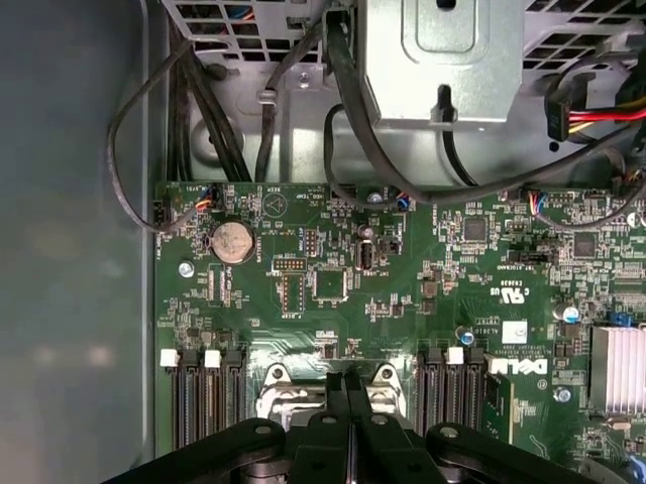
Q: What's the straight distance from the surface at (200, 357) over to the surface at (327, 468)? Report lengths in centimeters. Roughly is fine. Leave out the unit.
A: 12
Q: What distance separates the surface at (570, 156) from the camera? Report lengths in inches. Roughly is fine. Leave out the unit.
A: 7
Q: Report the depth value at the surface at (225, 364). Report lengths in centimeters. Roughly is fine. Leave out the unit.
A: 19
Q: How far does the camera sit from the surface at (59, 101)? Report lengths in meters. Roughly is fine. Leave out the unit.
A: 0.13
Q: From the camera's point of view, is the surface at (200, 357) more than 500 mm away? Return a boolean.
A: false
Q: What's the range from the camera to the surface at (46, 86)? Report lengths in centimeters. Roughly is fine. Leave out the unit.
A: 12
